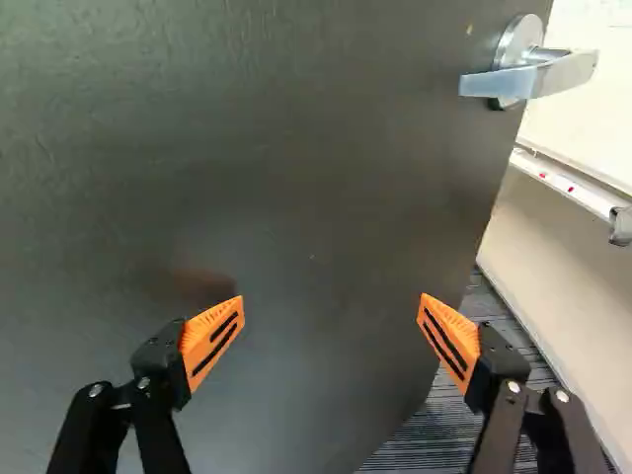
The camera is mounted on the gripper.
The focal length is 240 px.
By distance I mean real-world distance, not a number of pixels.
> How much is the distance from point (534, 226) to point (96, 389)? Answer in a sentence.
The vector from point (534, 226) to point (96, 389) has a length of 1277 millimeters.
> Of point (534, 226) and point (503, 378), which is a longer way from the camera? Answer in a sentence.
Seen from the camera, of point (534, 226) and point (503, 378) the further one is point (534, 226).
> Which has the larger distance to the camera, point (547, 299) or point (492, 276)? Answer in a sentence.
Measured from the camera, the farther of point (547, 299) and point (492, 276) is point (492, 276).
